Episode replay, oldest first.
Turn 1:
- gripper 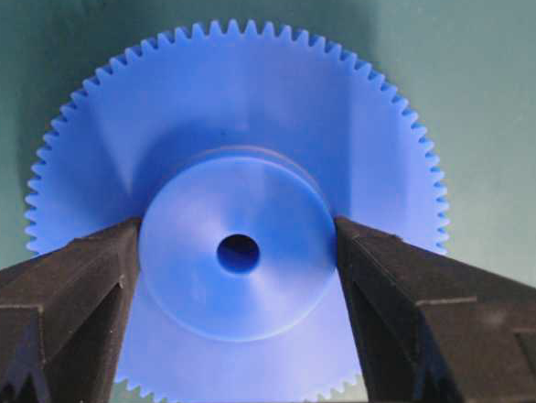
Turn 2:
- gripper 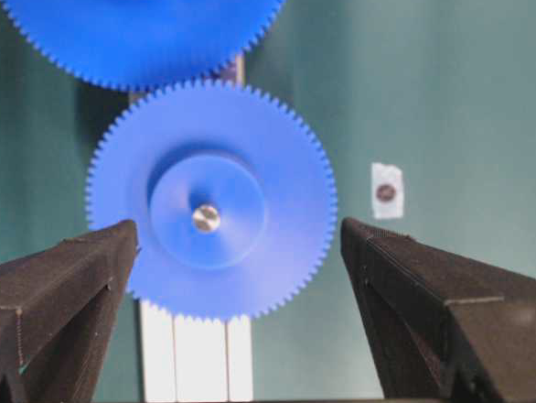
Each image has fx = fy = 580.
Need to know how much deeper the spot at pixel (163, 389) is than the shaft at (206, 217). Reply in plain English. The gap is 3.5 inches.
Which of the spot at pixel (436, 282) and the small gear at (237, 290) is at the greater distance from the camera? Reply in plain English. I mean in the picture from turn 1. Farther: the small gear at (237, 290)
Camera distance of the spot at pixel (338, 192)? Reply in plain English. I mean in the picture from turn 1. I'd estimate 6.5 inches.
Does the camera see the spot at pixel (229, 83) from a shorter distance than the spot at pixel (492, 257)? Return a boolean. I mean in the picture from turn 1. True
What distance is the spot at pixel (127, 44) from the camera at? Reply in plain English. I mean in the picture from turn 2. 11.6 inches from the camera.
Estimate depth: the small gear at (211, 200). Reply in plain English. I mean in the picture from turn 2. Depth: 10.9 inches.
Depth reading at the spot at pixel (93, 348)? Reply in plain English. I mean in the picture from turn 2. It's roughly 5.2 inches from the lens.
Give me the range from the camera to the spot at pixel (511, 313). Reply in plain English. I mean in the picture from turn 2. Close to 3.6 inches.
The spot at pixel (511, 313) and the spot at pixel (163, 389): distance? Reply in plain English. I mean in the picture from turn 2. Roughly 11.9 inches in a straight line.
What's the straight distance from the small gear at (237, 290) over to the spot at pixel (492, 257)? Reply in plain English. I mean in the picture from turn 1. Approximately 3.7 inches.
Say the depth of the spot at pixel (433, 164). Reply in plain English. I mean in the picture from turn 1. 6.6 inches.
